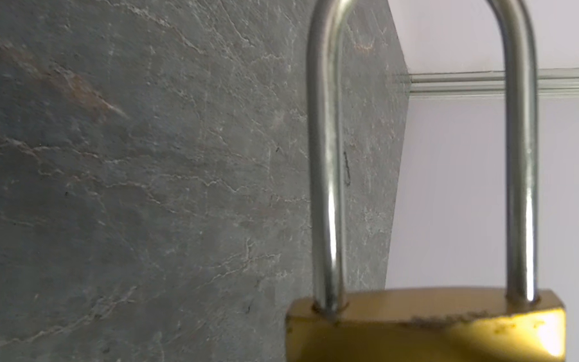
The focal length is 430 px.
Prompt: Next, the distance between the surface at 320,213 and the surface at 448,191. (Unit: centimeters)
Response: Just about 68.3 centimeters.

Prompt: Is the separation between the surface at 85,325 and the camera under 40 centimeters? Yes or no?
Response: Yes

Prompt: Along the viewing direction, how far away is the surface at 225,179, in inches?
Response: Estimated at 12.3 inches.

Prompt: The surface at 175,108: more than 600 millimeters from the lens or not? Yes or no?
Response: No

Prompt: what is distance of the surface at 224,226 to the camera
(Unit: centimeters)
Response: It's about 31.3 centimeters away.

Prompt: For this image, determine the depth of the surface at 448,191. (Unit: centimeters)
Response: 71.6 centimeters, roughly.

